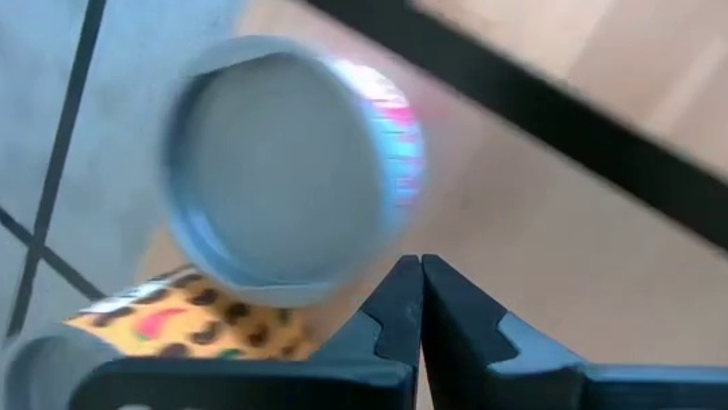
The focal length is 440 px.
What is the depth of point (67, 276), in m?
1.702
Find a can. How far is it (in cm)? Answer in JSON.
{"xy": [293, 159], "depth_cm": 11.1}
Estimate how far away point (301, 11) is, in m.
0.122
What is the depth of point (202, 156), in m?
0.117
